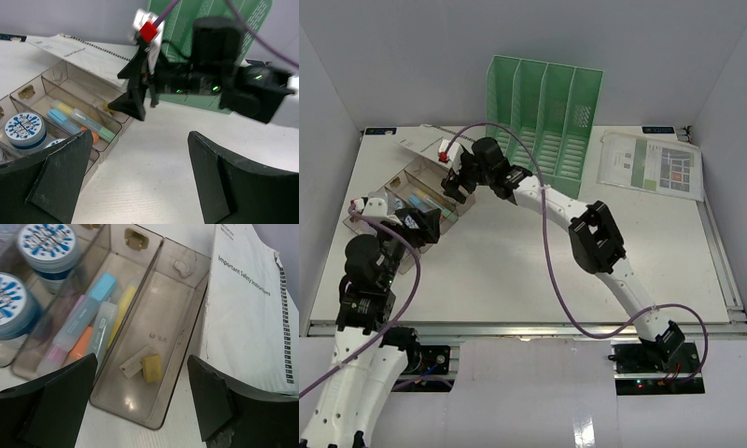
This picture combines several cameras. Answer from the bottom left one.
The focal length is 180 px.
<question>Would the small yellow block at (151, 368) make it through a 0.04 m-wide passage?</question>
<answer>yes</answer>
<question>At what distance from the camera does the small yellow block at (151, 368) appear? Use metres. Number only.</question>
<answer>0.234</answer>
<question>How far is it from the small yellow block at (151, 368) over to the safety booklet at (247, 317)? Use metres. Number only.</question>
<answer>0.158</answer>
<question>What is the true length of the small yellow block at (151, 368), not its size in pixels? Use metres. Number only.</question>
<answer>0.035</answer>
